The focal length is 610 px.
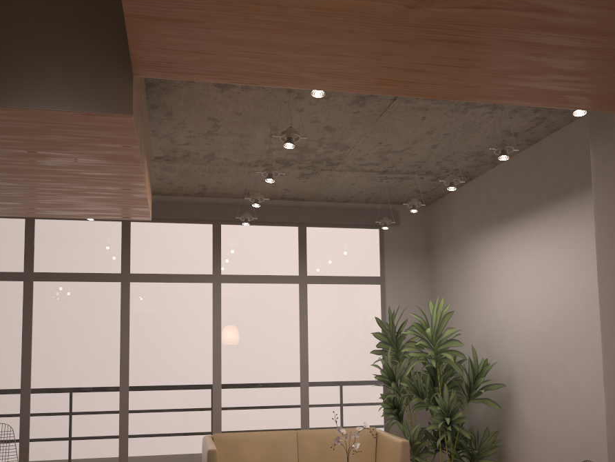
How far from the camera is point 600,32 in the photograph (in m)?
2.43

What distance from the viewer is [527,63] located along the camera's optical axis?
105 inches

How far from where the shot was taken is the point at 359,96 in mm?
4463

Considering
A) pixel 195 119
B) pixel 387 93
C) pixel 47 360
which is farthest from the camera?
pixel 47 360

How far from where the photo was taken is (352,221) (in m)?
7.46

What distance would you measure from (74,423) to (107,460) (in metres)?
0.54

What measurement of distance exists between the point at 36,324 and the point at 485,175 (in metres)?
5.03

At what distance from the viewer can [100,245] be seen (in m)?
6.81

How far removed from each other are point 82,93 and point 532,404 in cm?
449

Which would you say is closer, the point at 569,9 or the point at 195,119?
the point at 569,9

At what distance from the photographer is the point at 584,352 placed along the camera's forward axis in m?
4.68

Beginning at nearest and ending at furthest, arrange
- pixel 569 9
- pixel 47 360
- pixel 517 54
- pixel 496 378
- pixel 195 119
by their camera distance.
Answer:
pixel 569 9
pixel 517 54
pixel 195 119
pixel 496 378
pixel 47 360

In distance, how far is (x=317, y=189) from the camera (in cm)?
690

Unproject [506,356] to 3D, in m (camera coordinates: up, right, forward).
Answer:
(-1.20, 1.91, 5.76)

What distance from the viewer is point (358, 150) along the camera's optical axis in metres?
5.63

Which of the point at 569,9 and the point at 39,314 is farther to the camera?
the point at 39,314

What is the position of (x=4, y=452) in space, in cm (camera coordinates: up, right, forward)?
(-223, -307, 592)

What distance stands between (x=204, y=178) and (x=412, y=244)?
2.77 m

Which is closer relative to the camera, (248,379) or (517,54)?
(517,54)

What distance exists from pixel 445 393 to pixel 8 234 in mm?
4893

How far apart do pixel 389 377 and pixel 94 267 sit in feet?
11.4

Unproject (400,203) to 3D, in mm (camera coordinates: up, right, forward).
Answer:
(336, 1146, 7595)

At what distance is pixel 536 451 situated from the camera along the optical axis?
17.0ft
